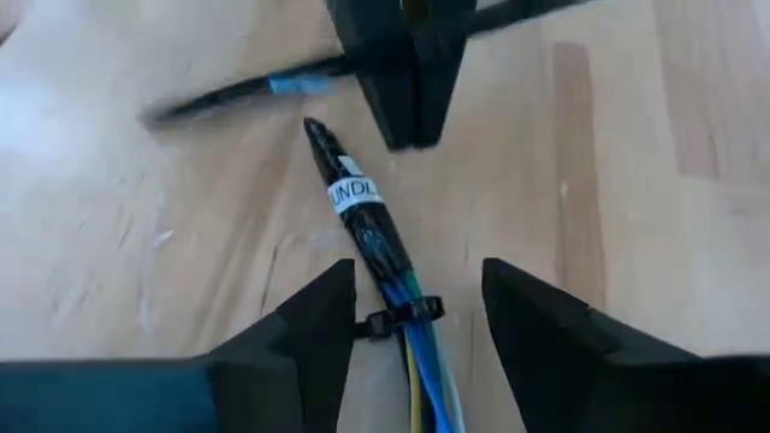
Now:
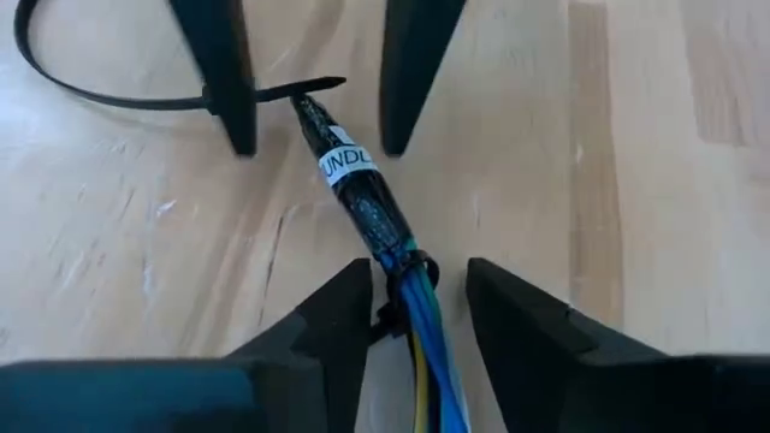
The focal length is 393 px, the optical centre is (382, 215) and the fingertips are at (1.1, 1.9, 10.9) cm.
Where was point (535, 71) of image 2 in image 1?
[523, 107]
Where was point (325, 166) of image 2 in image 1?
[333, 195]
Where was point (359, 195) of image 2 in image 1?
[363, 226]
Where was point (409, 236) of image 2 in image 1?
[409, 268]
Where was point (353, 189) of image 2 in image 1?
[358, 219]
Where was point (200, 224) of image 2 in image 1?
[197, 254]
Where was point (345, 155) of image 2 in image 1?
[352, 187]
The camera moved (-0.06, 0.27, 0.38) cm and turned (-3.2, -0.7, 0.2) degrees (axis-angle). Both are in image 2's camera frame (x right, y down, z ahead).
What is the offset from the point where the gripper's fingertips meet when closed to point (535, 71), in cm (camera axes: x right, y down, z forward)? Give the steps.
Match in image 1: (523, 107)
Lens distortion: small
Without the rotation = (523, 107) rotated by (3.2, 0.7, -0.2) degrees = (531, 82)
Shift in y = 82 - 71 = 11 px
Pixels from centre = 82 - 215 = -133 px
Depth = (focal length * move down - pixels from centre * move ahead) / shift = (393 * 0.27 - (-133) * 0.38) / 11 = (106.11 - (-50.54)) / 11 = 156.65 / 11 = 14.2 cm
Right of the camera = (x - centre x) * depth / focal length = (535 - 382) * 14.2 / 393 = 5.5 cm
Down from the camera = (y - centre y) * depth / focal length = (71 - 215) * 14.2 / 393 = -5.2 cm
From the fingertips = (right, down, depth) - fingertips = (5.5, -5.2, 14.2) - (1.1, 1.9, 10.9) = (4.4, -7.1, 3.3) cm
Between the fingers? no
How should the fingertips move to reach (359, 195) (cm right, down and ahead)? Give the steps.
Match in image 1: (363, 226)
Lens distortion: small
Without the rotation = (363, 226) rotated by (3.2, 0.7, -0.2) degrees = (368, 204)
Shift in x = 368 - 359 = 9 px, too small to triangulate
Estimated depth: about 10.5 cm
Right of the camera = (x - centre x) * depth / focal length = (359 - 382) * 10.5 / 393 = -0.6 cm
Down from the camera = (y - centre y) * depth / focal length = (195 - 215) * 10.5 / 393 = -0.5 cm
From the fingertips = (right, down, depth) - fingertips = (-0.6, -0.5, 10.5) - (1.1, 1.9, 10.9) = (-1.7, -2.4, -0.4) cm
Between the fingers? no
